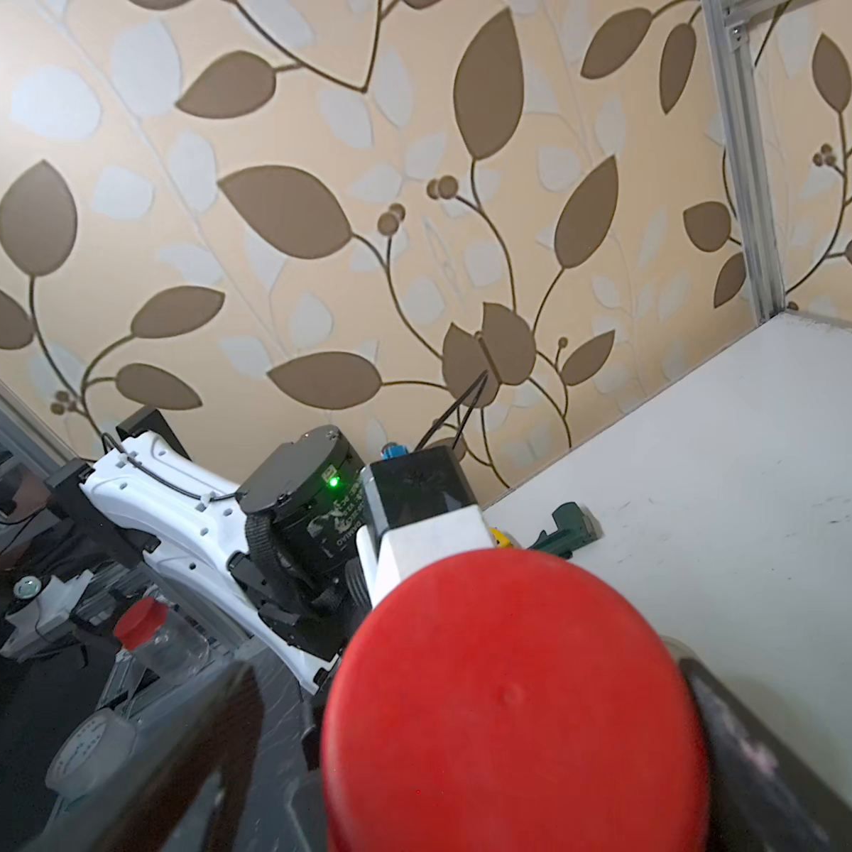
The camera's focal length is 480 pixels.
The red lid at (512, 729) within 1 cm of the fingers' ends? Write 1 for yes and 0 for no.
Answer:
0
